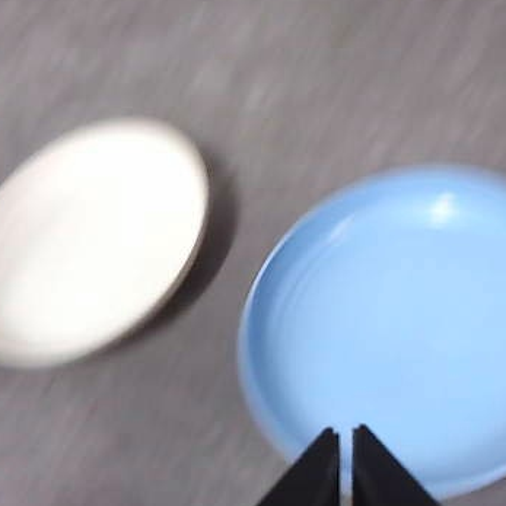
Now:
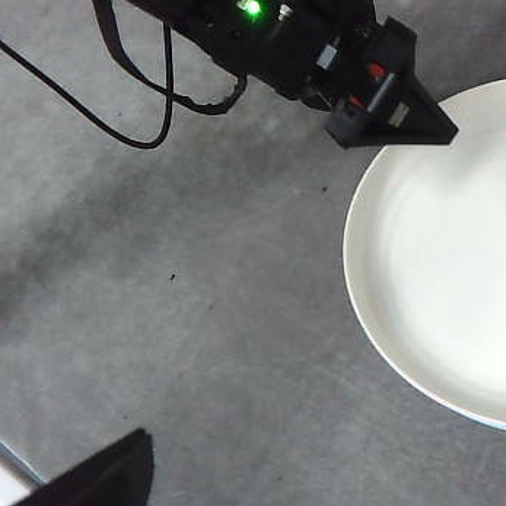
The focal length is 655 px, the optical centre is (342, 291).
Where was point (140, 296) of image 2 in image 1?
[16, 410]
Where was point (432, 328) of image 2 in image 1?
[309, 406]
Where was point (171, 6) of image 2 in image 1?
moved
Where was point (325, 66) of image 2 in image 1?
moved
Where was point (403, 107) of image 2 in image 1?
moved
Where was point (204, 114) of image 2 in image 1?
hidden
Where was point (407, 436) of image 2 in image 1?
out of view
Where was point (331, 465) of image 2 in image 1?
out of view
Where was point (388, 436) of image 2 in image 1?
out of view
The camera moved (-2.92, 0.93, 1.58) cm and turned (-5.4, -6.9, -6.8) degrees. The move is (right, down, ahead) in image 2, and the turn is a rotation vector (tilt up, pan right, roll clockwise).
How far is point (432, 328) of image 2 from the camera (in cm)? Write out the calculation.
Same point in image 1: (309, 406)
Lens distortion: small
Corrected for the turn = (309, 406) rotated by (5.4, 6.9, 6.8) degrees = (378, 343)
Disparity in x = 378 - 432 = -54 px
Pixels from centre = 378 - 342 = 36 px
Depth = (focal length · move right - pixels from centre · move ahead) / disparity = (655 · (-2.92) - 36 · 1.58) / (-54) = (-1912.6 - 56.88) / (-54) = -1969.48 / (-54) = 36.5 cm
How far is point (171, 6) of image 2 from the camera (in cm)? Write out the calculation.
Same point in image 1: it moved, so can't triangulate
Depth ≈ 29.5 cm
